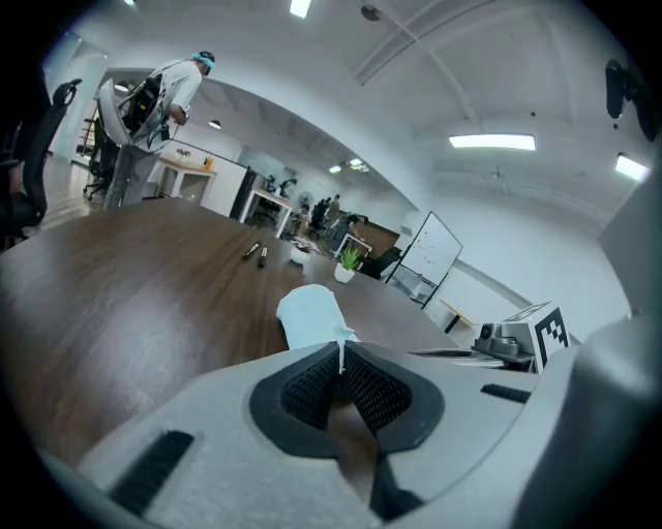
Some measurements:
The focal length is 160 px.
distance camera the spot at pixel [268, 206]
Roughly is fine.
366 cm
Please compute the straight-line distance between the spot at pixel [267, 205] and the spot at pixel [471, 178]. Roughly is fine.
469 cm
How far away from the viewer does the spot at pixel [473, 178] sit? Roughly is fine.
233 cm
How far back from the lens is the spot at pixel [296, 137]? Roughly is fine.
420 cm
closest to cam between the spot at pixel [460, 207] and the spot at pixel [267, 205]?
The spot at pixel [460, 207]
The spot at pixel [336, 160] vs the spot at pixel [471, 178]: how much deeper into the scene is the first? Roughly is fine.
235 cm
